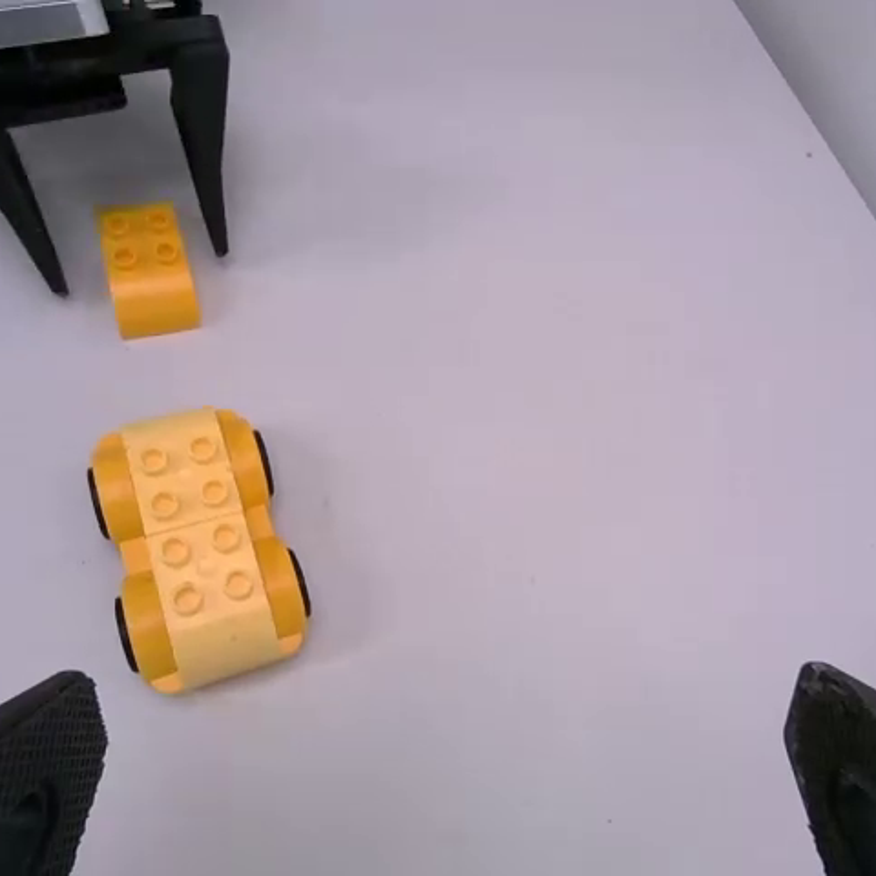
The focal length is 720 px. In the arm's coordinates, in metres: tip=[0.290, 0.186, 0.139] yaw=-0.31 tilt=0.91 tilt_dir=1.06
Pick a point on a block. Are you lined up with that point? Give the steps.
Block: at (150, 278)
Spot straight below the gripper: (322, 751)
Offset right in the picture ~ -0.080 m
Offset up in the picture ~ 0.172 m
Picture right, in the arm's axes = (cos(yaw), sin(yaw)) = (cos(-0.31), sin(-0.31)) = (0.952, -0.305)
Picture up, in the arm's axes = (-sin(yaw), cos(yaw)) = (0.305, 0.952)
Move = offset right * picture right + offset up * picture up = -0.080 * (0.952, -0.305) + 0.172 * (0.305, 0.952) = (-0.024, 0.188) m
Goal = tip + move = (0.290, 0.186) + (-0.024, 0.188) = (0.266, 0.374) m
Length of the move = sqrt((-0.024)**2 + 0.188**2) = 0.190 m
Lined up (within 0.02 m)? 0.190 >= 0.02, so no
